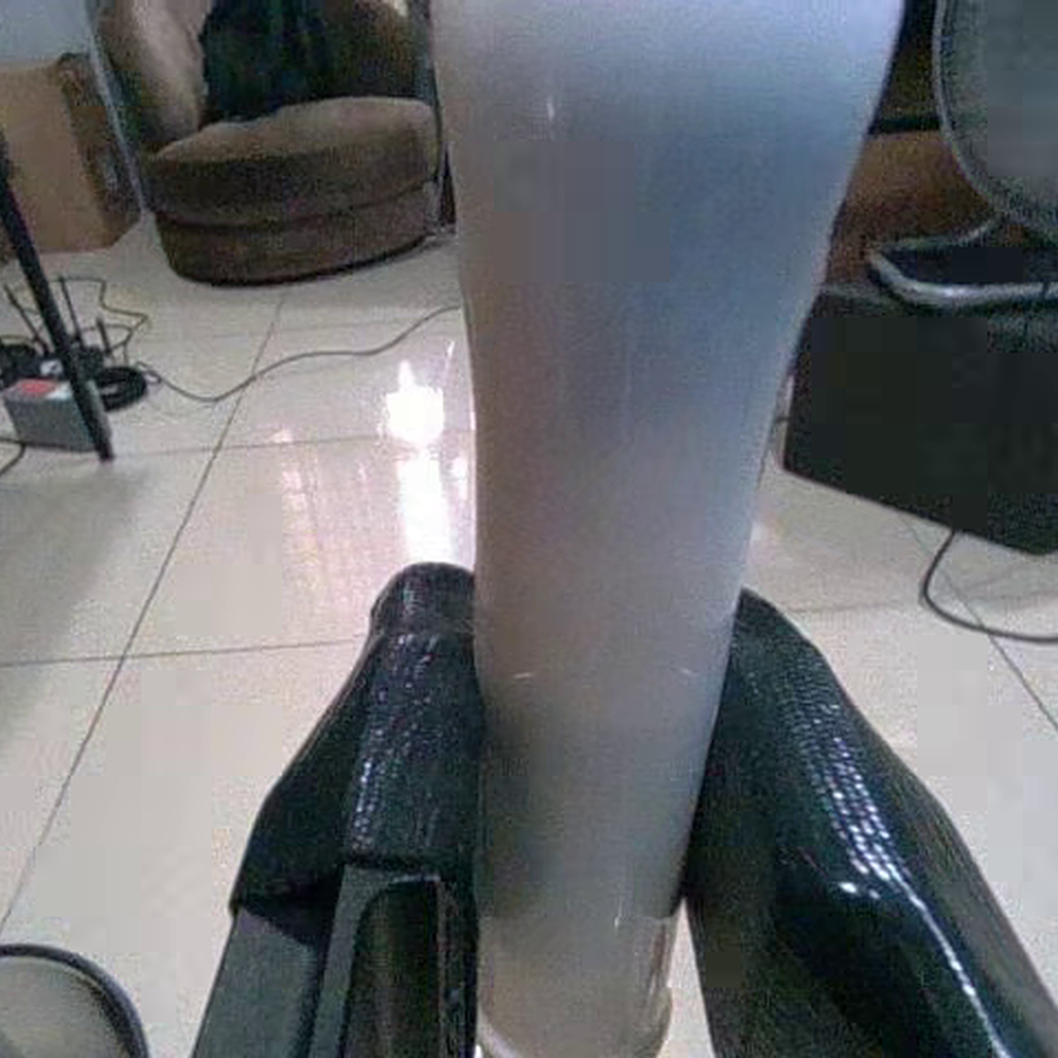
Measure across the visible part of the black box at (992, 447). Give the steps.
Real size ~ 28.2 cm
Endpoints: (989, 539), (998, 312)
Size in pixels = sqrt((998 - 989)**2 + (539 - 312)**2) = 227 px
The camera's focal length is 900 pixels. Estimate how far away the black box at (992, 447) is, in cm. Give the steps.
Distance = focal length * real size / size in pixels = 900 * 28.2 / 227 = 111.8 cm
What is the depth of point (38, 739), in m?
0.97
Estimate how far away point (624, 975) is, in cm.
8.4
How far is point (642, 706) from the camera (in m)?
0.07
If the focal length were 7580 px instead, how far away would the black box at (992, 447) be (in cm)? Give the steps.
Distance = focal length * real size / size in pixels = 7580 * 28.2 / 227 = 941.7 cm
